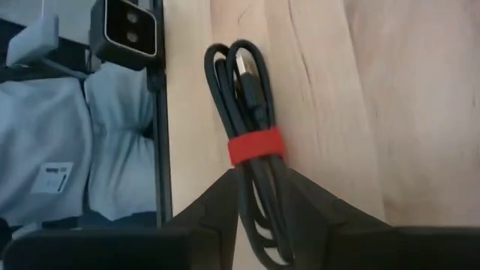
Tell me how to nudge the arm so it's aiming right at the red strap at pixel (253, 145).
Left 3 mm / up 8 mm
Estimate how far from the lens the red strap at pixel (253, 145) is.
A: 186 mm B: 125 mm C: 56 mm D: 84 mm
B: 125 mm
